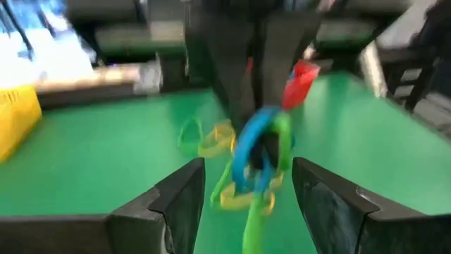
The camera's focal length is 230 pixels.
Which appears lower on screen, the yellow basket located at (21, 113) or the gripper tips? In the image, the gripper tips appear lower than the yellow basket located at (21, 113).
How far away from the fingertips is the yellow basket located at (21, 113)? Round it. Close to 17in.
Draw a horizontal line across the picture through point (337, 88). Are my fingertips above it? No.
